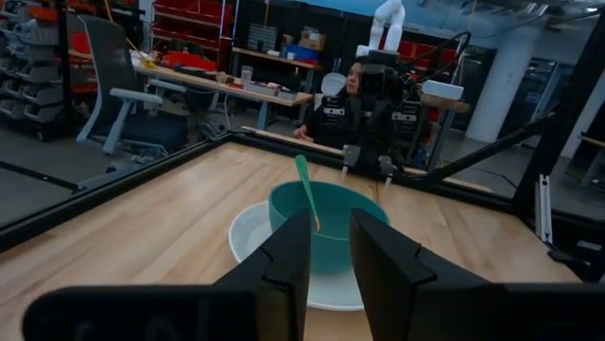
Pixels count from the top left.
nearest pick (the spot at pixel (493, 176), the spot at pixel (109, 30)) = the spot at pixel (109, 30)
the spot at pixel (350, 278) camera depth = 0.4m
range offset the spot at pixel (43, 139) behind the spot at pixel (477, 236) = 2.2m
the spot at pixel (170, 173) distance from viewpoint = 0.6m
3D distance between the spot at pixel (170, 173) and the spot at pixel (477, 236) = 0.6m
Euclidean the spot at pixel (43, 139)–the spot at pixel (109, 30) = 1.5m
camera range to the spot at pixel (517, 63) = 4.9m
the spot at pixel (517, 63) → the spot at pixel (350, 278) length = 6.0m
